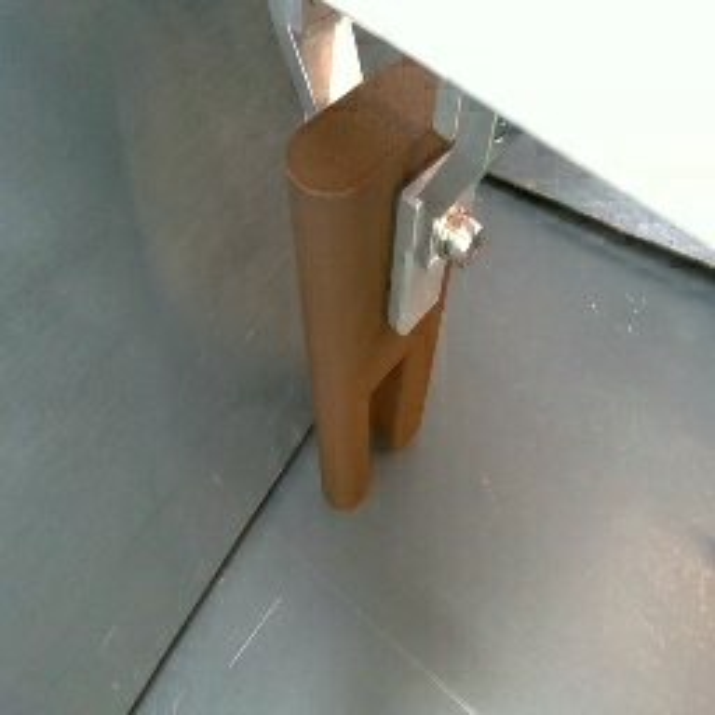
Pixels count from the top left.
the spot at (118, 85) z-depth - 189 mm.
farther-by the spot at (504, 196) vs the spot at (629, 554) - 125 mm.
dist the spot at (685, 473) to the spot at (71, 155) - 309 mm.
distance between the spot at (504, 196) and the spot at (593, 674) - 243 mm.
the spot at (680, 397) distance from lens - 243 mm.
